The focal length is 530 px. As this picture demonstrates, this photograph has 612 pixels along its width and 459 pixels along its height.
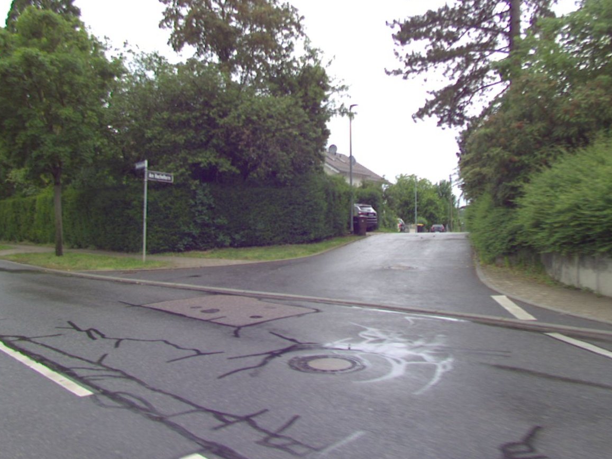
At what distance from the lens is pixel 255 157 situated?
19975 mm

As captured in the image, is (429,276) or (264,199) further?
(264,199)

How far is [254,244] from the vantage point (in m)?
19.3

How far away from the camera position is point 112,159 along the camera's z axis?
2110 cm

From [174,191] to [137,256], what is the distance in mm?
2558

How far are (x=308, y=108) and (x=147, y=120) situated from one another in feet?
21.4

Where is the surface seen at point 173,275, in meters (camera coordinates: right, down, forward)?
(-3.33, 1.13, 13.12)

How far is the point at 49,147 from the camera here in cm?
1521

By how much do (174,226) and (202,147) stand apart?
10.3 feet

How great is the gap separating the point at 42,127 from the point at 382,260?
35.0 feet

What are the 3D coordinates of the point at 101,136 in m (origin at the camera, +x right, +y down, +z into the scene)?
(-7.51, -3.32, 19.11)

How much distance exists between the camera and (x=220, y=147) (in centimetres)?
1909

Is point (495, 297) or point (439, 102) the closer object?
point (495, 297)

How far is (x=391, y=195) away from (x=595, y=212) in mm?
29610

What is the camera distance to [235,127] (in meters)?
17.7

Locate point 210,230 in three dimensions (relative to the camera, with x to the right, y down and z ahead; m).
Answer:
(-3.38, 0.04, 18.48)

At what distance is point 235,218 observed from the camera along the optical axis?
1883cm

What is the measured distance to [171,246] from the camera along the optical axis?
1800 centimetres

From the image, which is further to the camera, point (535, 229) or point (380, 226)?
point (380, 226)

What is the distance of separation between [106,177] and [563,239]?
1763cm

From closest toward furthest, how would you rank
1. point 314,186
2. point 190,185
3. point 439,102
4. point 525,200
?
point 525,200 < point 190,185 < point 314,186 < point 439,102

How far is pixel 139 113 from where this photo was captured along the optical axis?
18037 millimetres

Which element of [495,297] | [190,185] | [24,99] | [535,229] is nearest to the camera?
[495,297]
